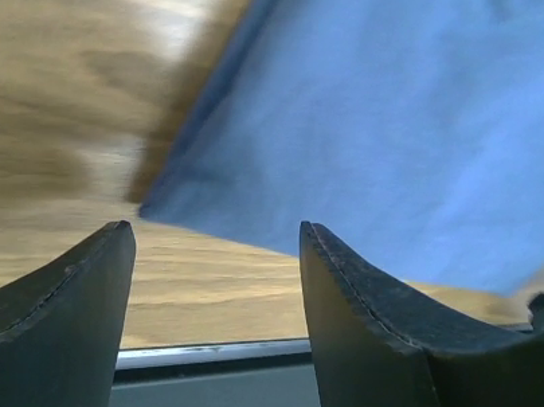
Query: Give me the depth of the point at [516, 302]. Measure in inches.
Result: 15.2 inches.
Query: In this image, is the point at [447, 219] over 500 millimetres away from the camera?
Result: No
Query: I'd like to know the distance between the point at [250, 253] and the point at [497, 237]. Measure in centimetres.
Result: Roughly 13.6 centimetres in a straight line.
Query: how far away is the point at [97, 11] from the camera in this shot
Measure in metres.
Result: Looks like 0.129 metres.
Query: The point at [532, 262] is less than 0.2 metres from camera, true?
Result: No
